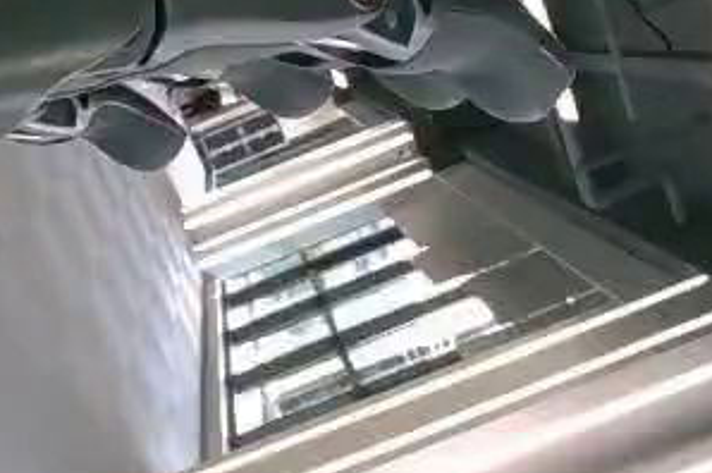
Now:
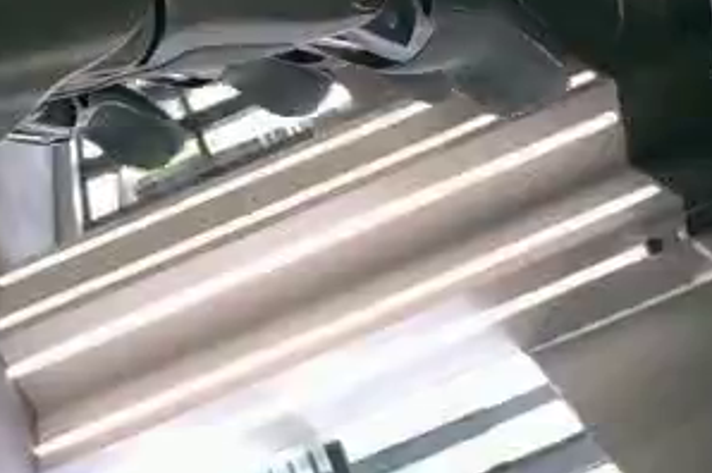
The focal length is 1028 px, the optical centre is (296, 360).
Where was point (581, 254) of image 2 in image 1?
out of view
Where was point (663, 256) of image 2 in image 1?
out of view
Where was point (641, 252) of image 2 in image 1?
out of view
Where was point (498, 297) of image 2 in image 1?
out of view
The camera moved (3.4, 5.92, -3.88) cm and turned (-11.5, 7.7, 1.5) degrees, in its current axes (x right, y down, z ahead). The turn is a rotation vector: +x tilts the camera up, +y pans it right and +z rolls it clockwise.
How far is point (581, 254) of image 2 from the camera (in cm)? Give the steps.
In image 1: out of view, so can't triangulate
Depth ≈ 369.4 cm
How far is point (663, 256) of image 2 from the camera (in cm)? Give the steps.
In image 1: out of view, so can't triangulate
Depth ≈ 371.6 cm
